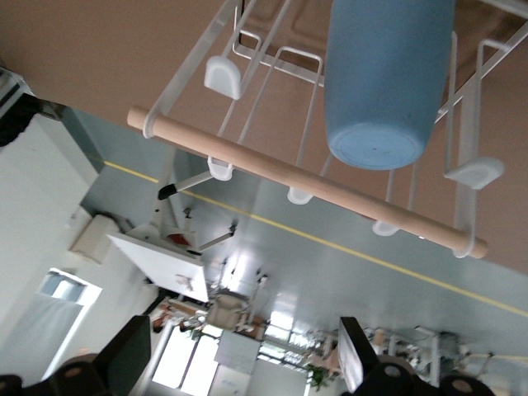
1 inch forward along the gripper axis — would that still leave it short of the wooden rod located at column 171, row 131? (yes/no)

yes

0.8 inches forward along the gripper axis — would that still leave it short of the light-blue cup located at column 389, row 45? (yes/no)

no

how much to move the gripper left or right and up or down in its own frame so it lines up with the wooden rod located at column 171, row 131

It's 0.050 metres to the left and 0.103 metres up.

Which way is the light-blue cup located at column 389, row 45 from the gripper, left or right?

My answer: right.

